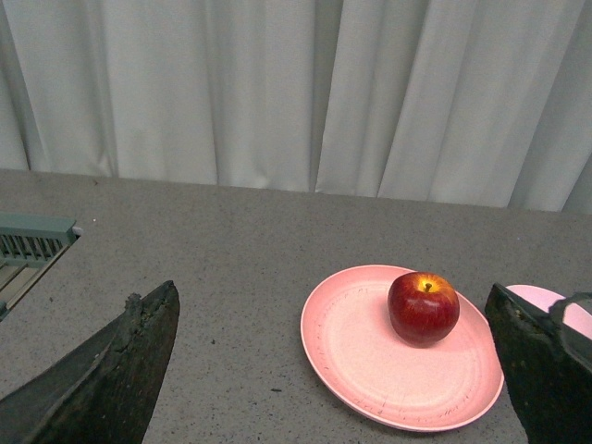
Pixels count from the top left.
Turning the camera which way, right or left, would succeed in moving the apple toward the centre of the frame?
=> Right
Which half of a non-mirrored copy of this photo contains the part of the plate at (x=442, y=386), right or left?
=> Right
